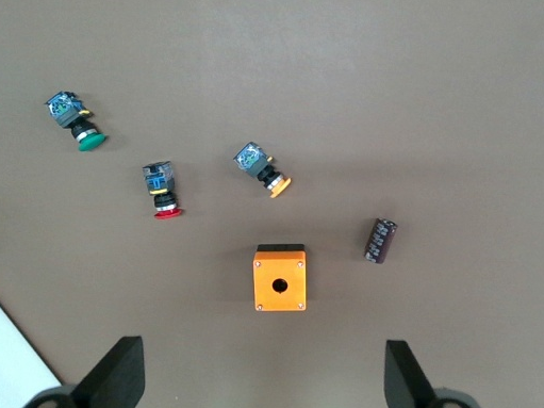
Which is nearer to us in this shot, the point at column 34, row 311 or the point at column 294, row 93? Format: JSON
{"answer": "point at column 294, row 93"}
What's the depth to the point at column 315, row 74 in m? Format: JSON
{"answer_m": 0.557}
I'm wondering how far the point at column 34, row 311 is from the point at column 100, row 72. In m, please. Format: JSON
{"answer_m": 0.394}
